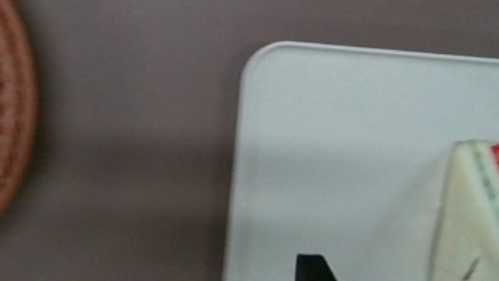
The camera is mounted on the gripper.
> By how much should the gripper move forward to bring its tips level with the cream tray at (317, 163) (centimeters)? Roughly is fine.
27 centimeters
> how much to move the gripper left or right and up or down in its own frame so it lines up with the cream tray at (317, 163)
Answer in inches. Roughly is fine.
right by 5 inches and down by 2 inches
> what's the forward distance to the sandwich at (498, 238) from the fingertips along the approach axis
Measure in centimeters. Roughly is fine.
23 centimeters
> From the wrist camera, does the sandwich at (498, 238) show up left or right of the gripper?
right
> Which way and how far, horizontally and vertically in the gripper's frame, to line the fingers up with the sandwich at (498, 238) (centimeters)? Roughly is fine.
right by 25 centimeters and down by 10 centimeters
